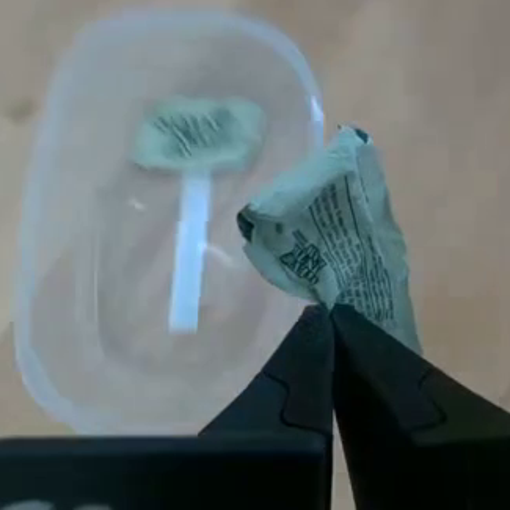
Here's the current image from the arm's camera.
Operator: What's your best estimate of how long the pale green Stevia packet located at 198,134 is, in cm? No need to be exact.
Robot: ~5 cm
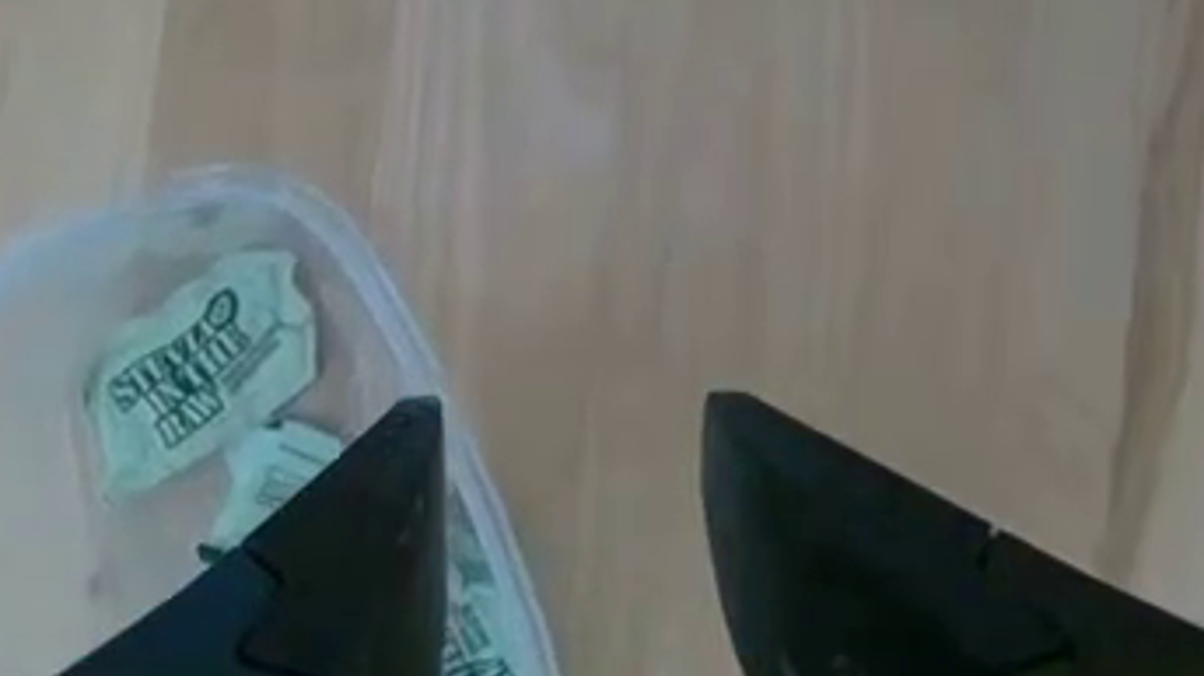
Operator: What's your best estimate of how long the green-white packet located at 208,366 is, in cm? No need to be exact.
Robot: ~5 cm
